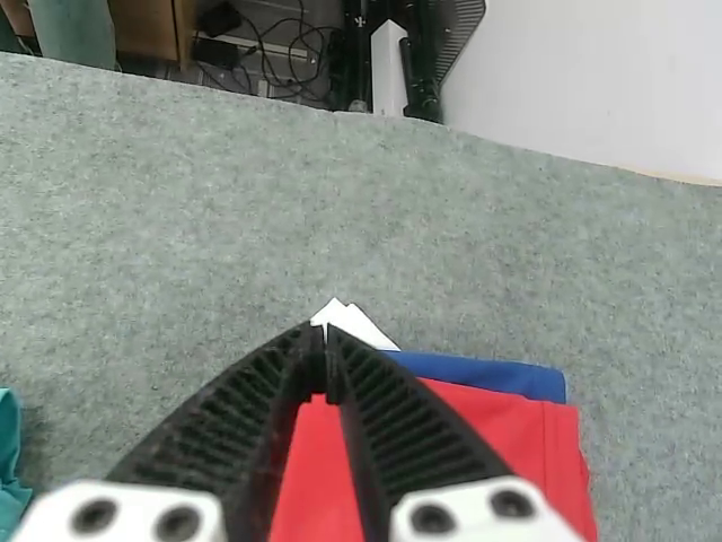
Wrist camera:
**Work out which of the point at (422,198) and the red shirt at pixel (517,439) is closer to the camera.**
The red shirt at pixel (517,439)

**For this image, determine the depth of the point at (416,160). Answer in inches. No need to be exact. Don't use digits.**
Sixteen inches

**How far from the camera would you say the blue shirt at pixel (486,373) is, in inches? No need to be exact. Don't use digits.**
Twelve inches

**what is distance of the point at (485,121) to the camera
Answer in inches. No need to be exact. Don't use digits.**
Thirty-seven inches

